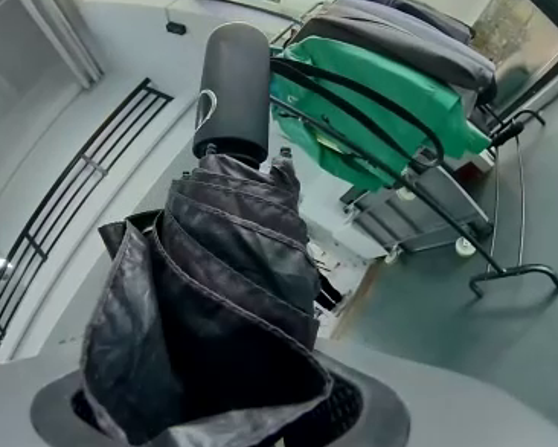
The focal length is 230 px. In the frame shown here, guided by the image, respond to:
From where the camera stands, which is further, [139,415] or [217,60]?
[217,60]

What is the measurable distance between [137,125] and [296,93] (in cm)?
248.0

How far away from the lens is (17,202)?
191.2 cm

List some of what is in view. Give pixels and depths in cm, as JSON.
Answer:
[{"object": "cylindrical handle", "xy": [235, 92], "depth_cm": 10.1}]

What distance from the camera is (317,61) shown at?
758 millimetres

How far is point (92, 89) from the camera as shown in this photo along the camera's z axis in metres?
2.503

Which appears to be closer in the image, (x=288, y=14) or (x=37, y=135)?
(x=288, y=14)

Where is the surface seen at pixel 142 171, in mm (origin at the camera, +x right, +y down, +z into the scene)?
(-1399, -555, 2080)

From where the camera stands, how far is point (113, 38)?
76.86 inches

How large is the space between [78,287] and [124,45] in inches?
117.65

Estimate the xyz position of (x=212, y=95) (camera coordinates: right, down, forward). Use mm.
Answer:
(-29, -62, 99)

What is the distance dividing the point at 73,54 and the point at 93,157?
5.856ft

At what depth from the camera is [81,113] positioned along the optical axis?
2.370m

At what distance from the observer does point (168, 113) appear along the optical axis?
220.6 centimetres

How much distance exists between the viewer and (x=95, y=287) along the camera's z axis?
194.4 centimetres

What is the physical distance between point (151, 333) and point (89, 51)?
428.9 centimetres

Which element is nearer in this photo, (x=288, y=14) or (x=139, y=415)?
(x=139, y=415)

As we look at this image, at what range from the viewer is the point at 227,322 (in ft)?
0.244
